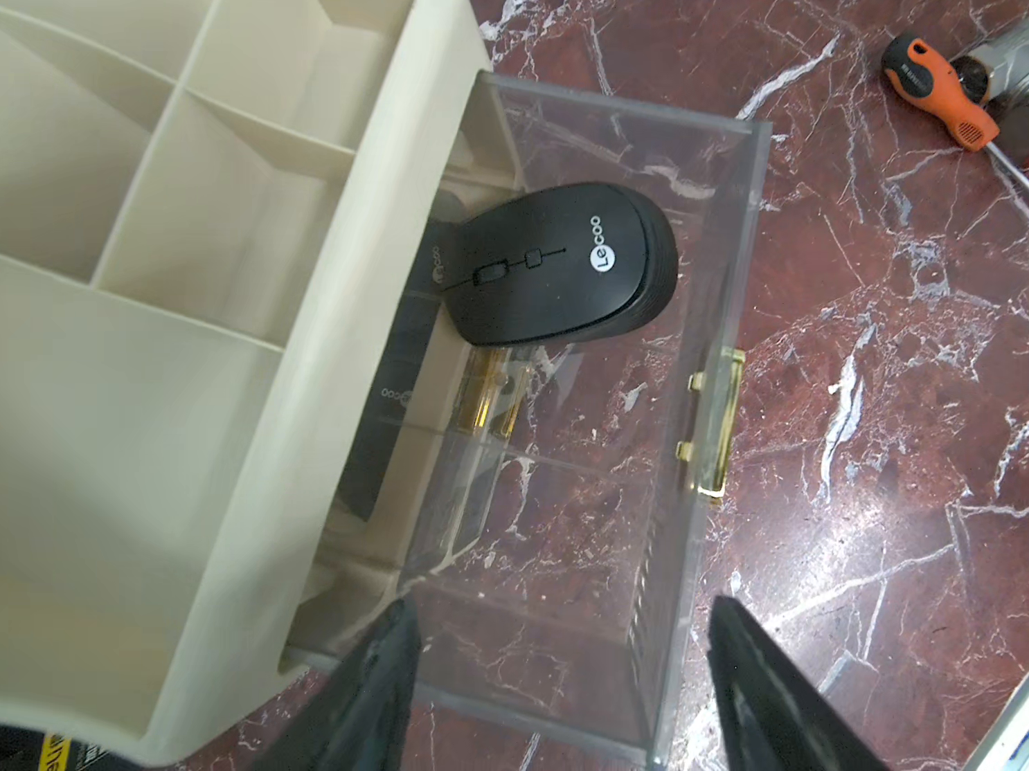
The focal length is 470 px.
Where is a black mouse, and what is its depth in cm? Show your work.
Location: (559, 264)
Edge pixels: (441, 271), (677, 255)
Apparent span = sqrt((677 - 441)^2 + (271 - 255)^2) = 237 px
Real span: about 9.8 cm
Depth = focal length * real span / apparent span = 470 * 9.8 / 237 = 19.4 cm
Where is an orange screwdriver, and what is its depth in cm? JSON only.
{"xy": [924, 80], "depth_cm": 35.5}
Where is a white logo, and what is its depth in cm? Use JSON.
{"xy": [601, 256], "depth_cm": 17.8}
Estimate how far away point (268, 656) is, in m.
0.124
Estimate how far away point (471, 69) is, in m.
0.151
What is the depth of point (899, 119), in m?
0.375
